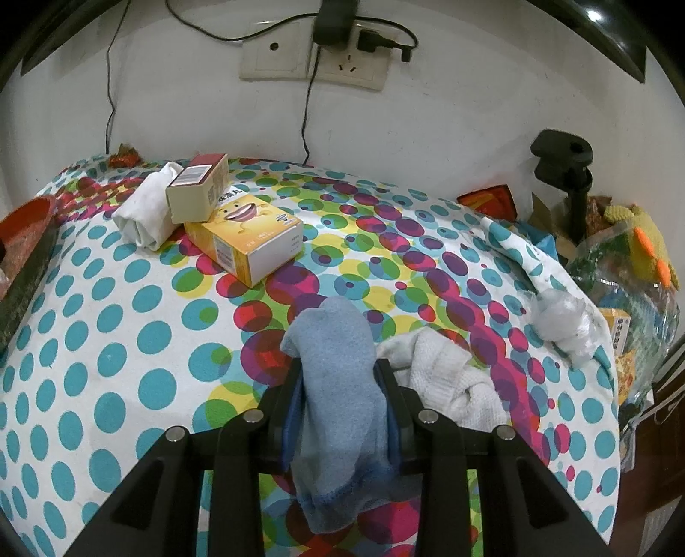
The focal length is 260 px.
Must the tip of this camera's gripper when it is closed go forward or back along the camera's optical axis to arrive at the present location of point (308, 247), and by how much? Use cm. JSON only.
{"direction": "forward", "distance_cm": 7.3}

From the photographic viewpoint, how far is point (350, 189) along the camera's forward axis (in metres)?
0.280

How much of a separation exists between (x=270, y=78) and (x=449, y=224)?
0.272m

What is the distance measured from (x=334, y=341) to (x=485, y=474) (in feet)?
0.245

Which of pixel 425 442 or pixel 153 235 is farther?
pixel 153 235

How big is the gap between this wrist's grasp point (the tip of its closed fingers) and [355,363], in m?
0.035

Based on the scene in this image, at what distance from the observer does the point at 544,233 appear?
0.867 feet

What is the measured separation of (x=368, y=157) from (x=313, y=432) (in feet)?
1.002

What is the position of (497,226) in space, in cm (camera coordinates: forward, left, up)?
(22.6, -16.3, 7.1)

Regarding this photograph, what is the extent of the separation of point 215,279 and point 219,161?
0.089m

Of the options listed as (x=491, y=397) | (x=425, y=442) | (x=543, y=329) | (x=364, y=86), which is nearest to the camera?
(x=425, y=442)

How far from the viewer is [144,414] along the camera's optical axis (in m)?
0.099

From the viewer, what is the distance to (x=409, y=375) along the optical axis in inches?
4.08

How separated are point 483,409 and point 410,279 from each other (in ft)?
0.402

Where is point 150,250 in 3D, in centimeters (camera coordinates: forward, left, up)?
(17.6, 15.6, 3.8)

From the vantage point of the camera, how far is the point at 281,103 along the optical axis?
25.0 centimetres

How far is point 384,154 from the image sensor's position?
28.7 cm

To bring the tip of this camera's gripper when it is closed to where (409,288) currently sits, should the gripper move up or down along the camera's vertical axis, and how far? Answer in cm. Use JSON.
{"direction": "up", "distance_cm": 4.2}

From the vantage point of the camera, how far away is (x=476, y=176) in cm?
28.4

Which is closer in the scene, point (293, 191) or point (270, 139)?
point (293, 191)

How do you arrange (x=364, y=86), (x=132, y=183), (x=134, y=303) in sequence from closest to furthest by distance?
(x=134, y=303)
(x=364, y=86)
(x=132, y=183)

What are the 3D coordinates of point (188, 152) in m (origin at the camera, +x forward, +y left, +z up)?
(0.299, 0.220, 0.211)

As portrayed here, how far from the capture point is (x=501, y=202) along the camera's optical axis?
288 mm

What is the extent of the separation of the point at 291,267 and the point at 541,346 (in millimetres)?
214

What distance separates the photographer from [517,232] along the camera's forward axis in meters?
0.278

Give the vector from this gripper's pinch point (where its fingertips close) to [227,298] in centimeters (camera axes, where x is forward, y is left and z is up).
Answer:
(2.9, 7.2, 3.5)

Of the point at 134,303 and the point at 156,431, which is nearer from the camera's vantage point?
the point at 156,431
